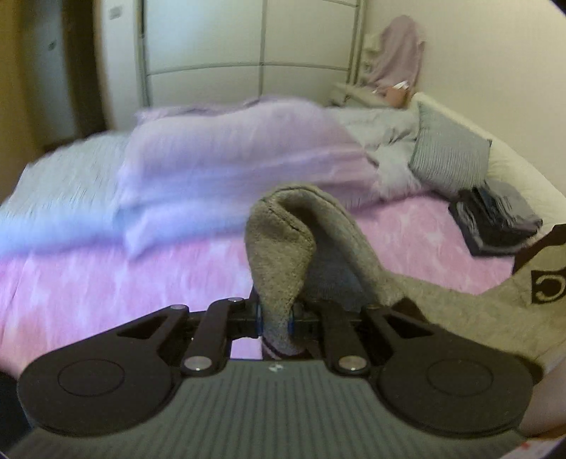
- Which is nearest the camera out of the spot at pixel (121, 33) and the spot at pixel (216, 133)?
- The spot at pixel (216, 133).
- Work out which of the spot at pixel (85, 275) and the spot at pixel (340, 195) is closer to the camera.
- The spot at pixel (85, 275).
- Measure how far the spot at pixel (302, 35) and the spot at pixel (216, 133) are from each other. (in cm)
- 157.3 centimetres.
- Could you check which is nearer to the camera, the spot at pixel (302, 35) or the spot at pixel (156, 151)?
- The spot at pixel (156, 151).
- Checking: how far is the spot at pixel (110, 273) from my camera right now, in cm?
- 55.5 centimetres.
- Tell me the distance between the spot at pixel (121, 33) and the spot at pixel (85, 275). (in cm)
- 155.6 centimetres.
- Any idea how far the spot at pixel (156, 151) is from the spot at pixel (340, 195), in cm?
- 50.0 centimetres.
